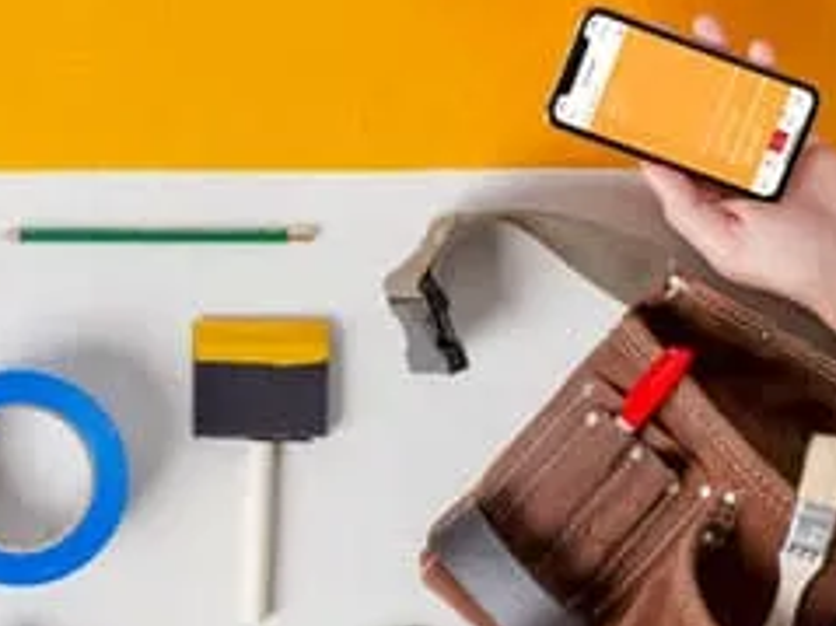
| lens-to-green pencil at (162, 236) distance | 201 centimetres. |
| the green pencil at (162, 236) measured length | 17 centimetres. |
